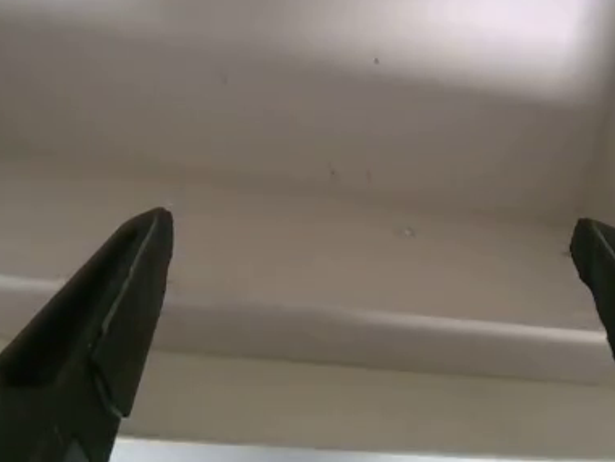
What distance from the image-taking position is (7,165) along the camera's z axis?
0.840ft

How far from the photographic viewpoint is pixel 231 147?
0.882ft

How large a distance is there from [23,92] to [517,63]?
0.238 meters

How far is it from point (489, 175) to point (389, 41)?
0.284ft

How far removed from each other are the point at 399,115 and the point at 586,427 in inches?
6.64

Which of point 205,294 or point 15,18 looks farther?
point 15,18

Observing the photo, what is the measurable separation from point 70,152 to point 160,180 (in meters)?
0.047

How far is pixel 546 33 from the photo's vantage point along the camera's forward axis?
0.249 metres

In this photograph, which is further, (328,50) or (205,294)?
(328,50)

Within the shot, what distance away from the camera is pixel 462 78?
257 mm

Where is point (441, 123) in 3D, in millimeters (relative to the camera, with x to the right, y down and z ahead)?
(68, -54, 265)

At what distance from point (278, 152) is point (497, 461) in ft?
0.592

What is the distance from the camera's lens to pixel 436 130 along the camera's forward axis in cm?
26.6

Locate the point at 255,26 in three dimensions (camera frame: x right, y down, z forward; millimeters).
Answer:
(-23, -95, 248)

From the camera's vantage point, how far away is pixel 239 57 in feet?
0.832

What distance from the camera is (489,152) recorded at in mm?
270

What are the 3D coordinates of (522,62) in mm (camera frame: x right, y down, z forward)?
(106, -83, 254)

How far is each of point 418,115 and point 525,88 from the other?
55mm

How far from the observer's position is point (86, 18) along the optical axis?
9.75 inches

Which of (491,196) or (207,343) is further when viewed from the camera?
(491,196)

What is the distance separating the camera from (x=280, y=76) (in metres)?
0.256
